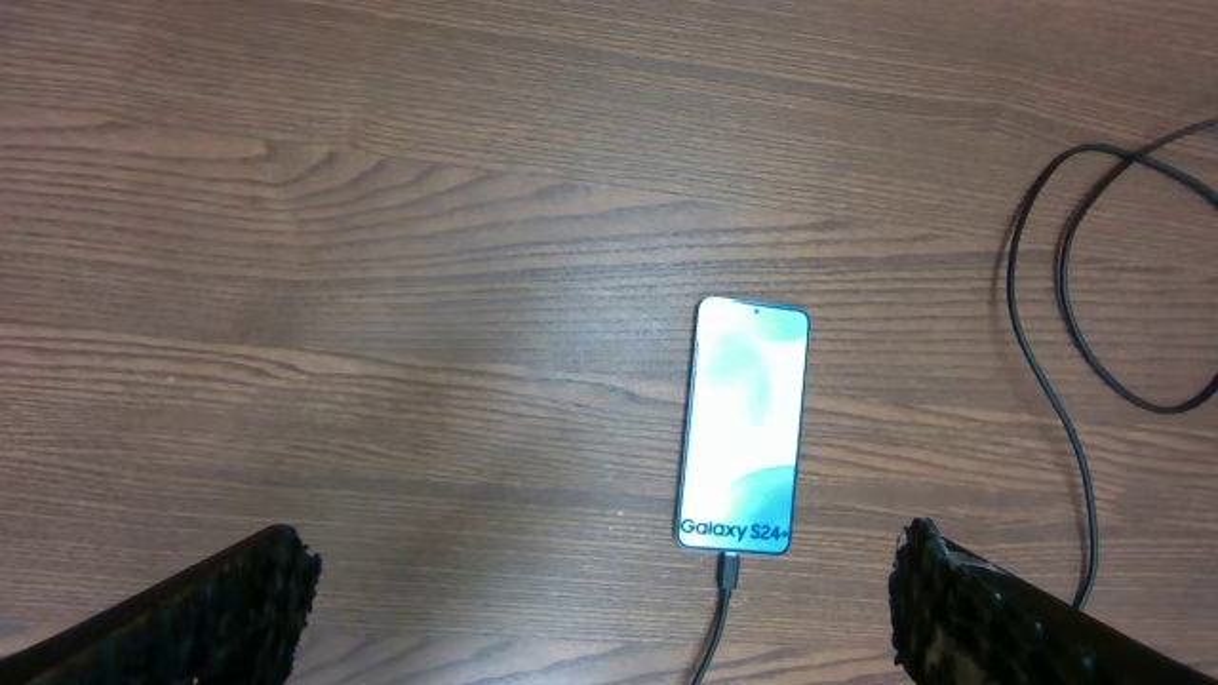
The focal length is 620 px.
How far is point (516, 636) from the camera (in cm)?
37.6
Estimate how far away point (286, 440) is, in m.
0.364
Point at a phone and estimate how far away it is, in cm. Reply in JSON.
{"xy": [750, 333], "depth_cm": 40.0}
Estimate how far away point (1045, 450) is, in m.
0.436
